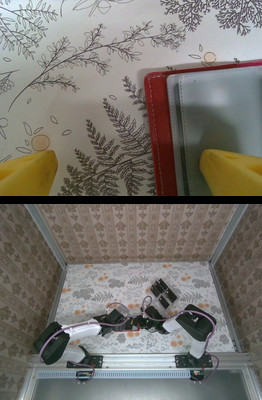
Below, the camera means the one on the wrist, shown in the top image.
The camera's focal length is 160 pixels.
Q: Are you pointing at the card holder at (157, 134) closely enough that the miss is under 3.3 centimeters?
(1) Yes (2) No
A: (1) Yes
Q: how far forward must the claw go to be level with the card holder at (157, 134)
A: 0.7 centimeters.
